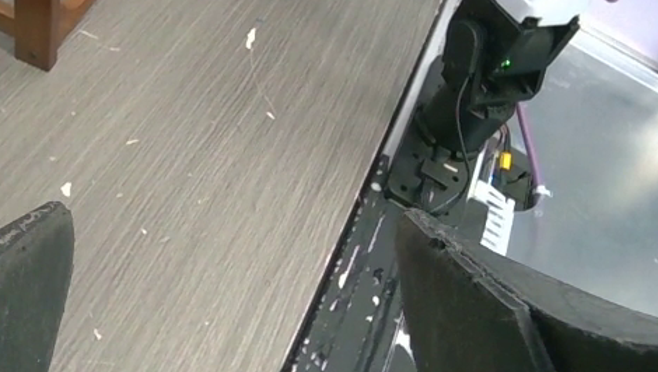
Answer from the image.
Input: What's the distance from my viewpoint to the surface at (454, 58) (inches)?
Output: That's 19.3 inches.
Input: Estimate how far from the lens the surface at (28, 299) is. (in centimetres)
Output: 11.4 centimetres from the camera.
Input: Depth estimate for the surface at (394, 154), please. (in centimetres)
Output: The surface at (394, 154) sits about 54.7 centimetres away.
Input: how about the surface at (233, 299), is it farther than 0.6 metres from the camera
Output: No.
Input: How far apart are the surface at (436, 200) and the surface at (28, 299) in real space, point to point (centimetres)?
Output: Looks like 44.1 centimetres.
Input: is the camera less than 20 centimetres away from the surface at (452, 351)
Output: Yes.
